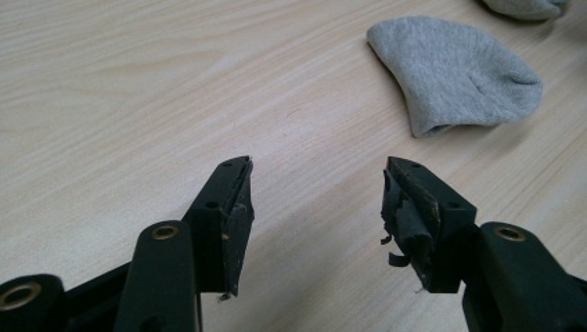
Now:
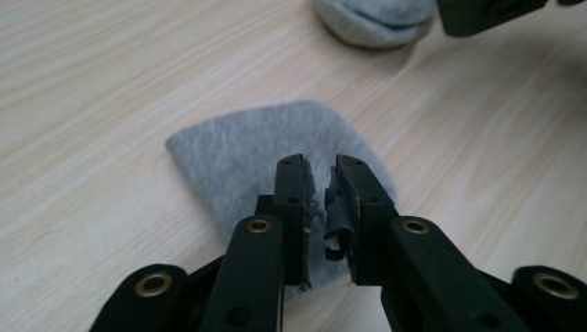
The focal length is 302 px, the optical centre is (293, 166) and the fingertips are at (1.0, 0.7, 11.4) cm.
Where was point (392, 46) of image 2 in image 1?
[537, 19]
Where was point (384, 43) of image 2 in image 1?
[537, 13]
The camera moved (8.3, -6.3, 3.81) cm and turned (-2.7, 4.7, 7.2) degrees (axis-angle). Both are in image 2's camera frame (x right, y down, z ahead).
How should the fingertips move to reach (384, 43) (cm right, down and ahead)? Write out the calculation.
In image 1: (537, 13)
Lens distortion: small
With the camera's turn undone = (537, 13) rotated by (2.7, -4.7, -7.2) degrees = (484, -23)
Parallax in x = 484 - 384 = 100 px
Pixels from centre = 484 - 293 = 191 px
Depth = (focal length * move right - pixels from centre * move ahead) / parallax = (302 * 8.3 - 191 * 3.81) / 100 = (2506.6 - 727.71) / 100 = 1778.89 / 100 = 17.8 cm
Right of the camera = (x - centre x) * depth / focal length = (384 - 293) * 17.8 / 302 = 5.4 cm
Down from the camera = (y - centre y) * depth / focal length = (43 - 166) * 17.8 / 302 = -7.2 cm
From the fingertips = (right, down, depth) - fingertips = (5.4, -7.2, 17.8) - (1.0, 0.7, 11.4) = (4.4, -7.9, 6.4) cm
Between the fingers? no
